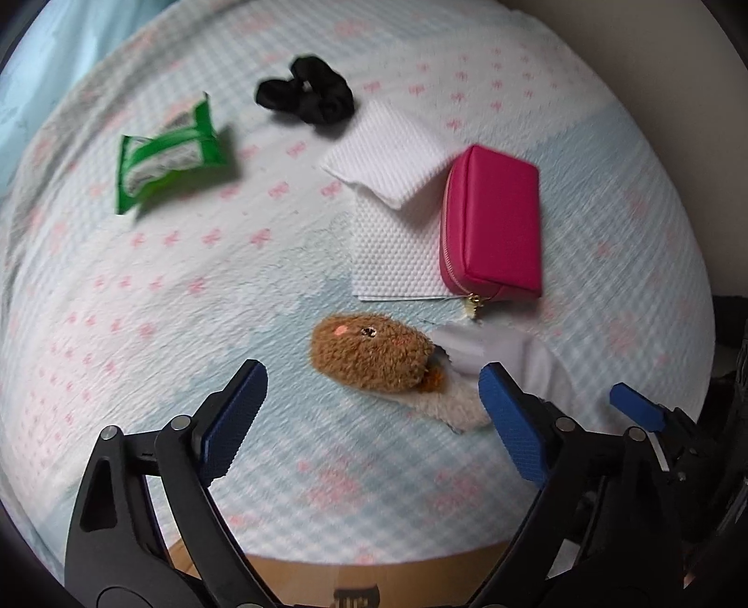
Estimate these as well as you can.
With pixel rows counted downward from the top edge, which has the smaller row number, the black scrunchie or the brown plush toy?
the black scrunchie
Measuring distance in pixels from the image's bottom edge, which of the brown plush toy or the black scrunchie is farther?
the black scrunchie
